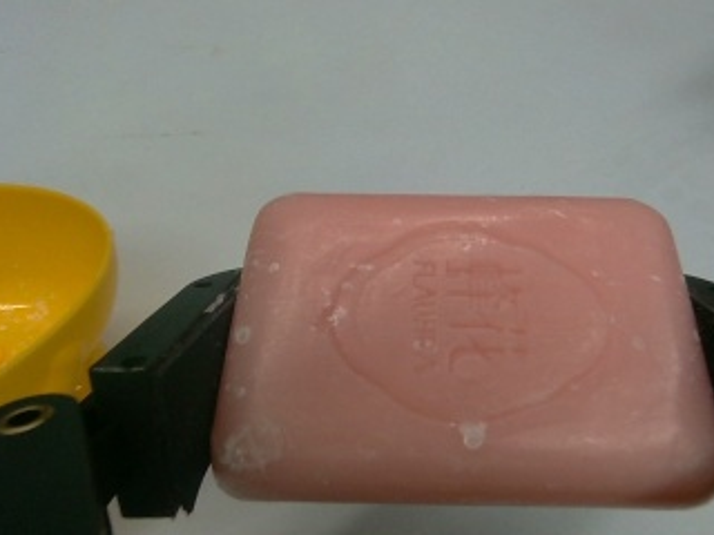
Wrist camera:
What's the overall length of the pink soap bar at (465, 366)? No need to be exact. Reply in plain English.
3 inches.

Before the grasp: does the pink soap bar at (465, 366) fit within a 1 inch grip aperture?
no

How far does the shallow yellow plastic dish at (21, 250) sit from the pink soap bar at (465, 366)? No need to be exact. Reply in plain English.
The distance is about 5 inches.

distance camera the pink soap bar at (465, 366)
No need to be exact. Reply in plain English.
Close to 3 inches.

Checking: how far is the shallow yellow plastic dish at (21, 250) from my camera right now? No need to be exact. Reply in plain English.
Somewhere near 5 inches.

